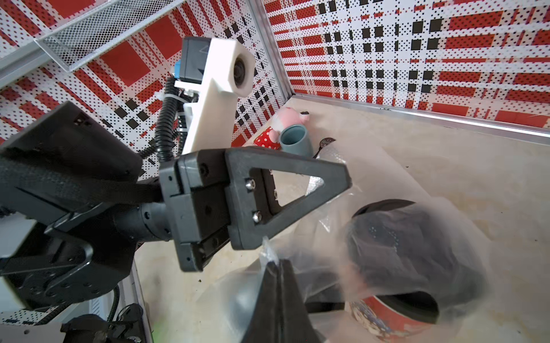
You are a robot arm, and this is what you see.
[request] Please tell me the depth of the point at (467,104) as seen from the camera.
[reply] 0.435 meters
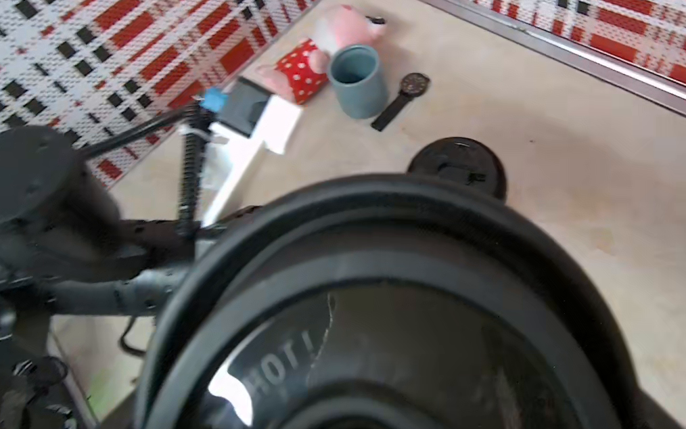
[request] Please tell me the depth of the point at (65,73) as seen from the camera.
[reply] 0.660 meters
